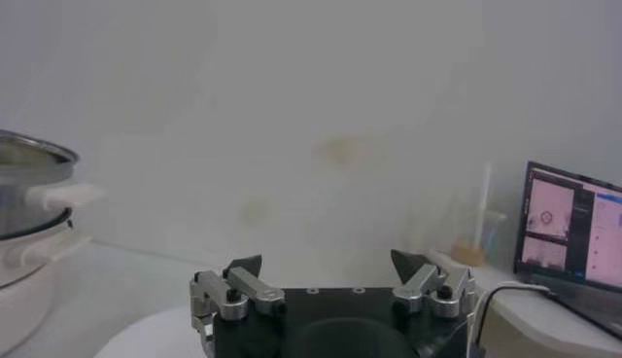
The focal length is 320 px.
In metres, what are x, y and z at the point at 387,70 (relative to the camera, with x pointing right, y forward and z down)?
(0.166, 0.718, -0.256)

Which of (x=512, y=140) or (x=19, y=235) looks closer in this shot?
(x=19, y=235)

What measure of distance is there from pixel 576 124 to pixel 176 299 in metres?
1.006

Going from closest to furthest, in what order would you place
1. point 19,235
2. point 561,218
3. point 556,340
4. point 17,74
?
point 19,235 < point 556,340 < point 17,74 < point 561,218

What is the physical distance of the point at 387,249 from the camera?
30.66 inches

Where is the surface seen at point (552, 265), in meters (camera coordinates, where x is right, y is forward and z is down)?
(0.536, 0.710, 0.179)

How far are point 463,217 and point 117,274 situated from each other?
0.766 m

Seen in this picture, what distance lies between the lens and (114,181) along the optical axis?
673 mm

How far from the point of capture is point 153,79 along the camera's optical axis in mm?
663

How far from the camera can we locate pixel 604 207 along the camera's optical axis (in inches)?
30.00

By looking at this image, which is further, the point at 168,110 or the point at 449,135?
the point at 449,135

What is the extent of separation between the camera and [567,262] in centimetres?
71.9

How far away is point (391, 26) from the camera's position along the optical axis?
0.709 meters

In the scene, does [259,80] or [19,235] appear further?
[259,80]

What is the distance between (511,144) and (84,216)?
999 millimetres

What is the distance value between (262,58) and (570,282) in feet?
2.745

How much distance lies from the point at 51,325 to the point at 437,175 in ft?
2.502

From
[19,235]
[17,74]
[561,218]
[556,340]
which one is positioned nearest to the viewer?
[19,235]

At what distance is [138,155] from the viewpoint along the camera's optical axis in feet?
2.213

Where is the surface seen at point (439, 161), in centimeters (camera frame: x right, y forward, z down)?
(30.2, 76.4, -5.5)

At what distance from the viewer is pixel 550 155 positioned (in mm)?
806

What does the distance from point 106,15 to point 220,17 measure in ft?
0.750

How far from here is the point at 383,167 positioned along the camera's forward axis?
74.6 cm
